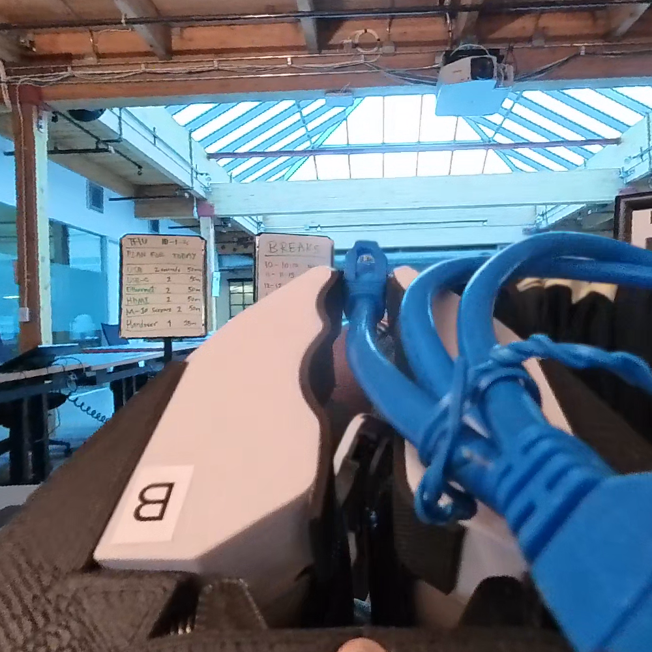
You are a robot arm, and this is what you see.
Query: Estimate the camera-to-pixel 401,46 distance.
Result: 429 centimetres
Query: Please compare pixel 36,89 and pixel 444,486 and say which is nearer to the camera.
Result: pixel 444,486
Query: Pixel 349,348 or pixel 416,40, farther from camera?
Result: pixel 416,40
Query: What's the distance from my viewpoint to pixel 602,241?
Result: 11 centimetres
